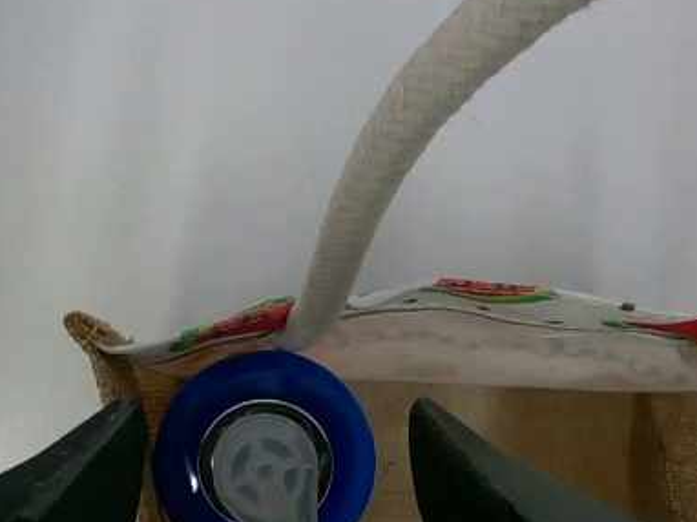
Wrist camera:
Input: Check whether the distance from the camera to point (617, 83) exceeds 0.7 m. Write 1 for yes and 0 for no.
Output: 0
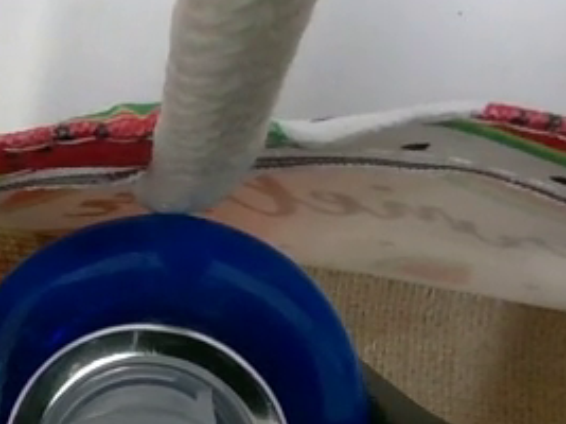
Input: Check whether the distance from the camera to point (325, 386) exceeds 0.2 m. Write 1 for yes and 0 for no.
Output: 0
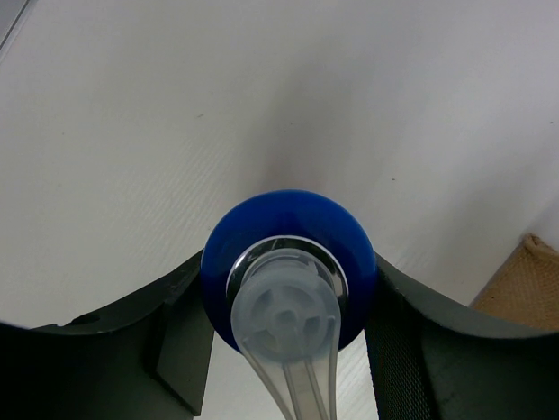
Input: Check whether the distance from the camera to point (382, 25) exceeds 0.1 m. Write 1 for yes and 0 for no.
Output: 1
